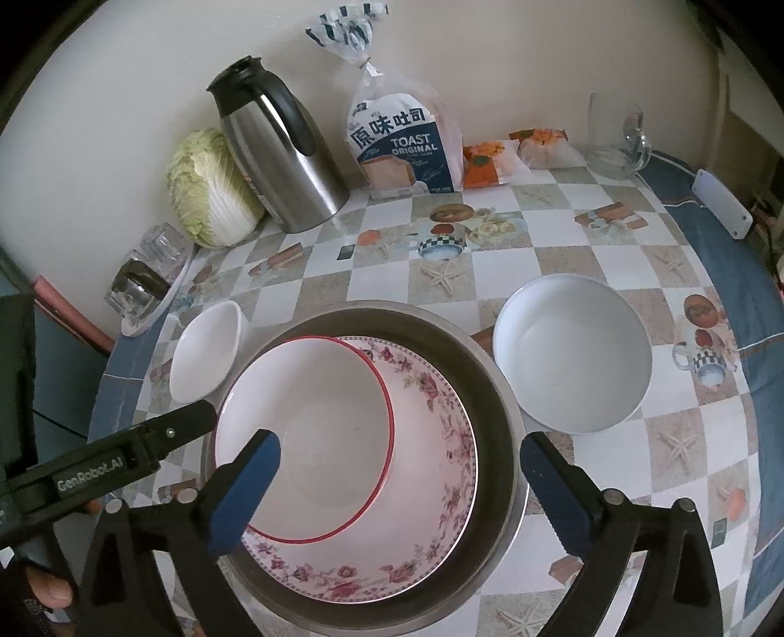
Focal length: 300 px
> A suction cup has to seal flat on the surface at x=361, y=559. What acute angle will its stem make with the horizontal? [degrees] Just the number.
68
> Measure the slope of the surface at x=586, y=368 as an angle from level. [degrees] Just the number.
12
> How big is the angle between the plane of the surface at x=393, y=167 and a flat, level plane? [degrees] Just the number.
90
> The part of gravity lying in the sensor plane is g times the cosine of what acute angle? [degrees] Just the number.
52
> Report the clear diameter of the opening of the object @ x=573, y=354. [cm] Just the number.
10.3
